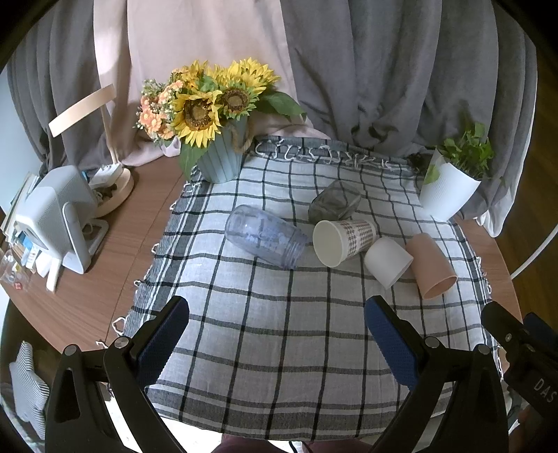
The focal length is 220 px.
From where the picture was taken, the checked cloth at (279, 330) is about 279 mm away.
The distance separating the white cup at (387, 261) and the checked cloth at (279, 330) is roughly 188 mm.
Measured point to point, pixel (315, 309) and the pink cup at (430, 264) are 208 mm apart.
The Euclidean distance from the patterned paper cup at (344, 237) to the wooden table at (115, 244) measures 443 mm.
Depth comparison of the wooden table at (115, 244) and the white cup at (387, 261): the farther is the wooden table.
